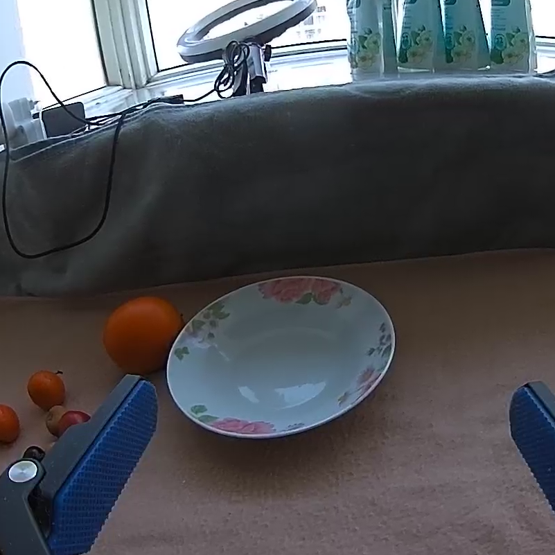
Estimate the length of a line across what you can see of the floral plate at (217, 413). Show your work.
True span: about 17.9 cm
Edges: (169, 392), (391, 321)
Span in pixels = sqrt((391 - 169)^2 + (392 - 321)^2) = 233 px
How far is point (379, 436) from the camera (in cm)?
27.1
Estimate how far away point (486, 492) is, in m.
0.217
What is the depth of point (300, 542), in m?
0.206
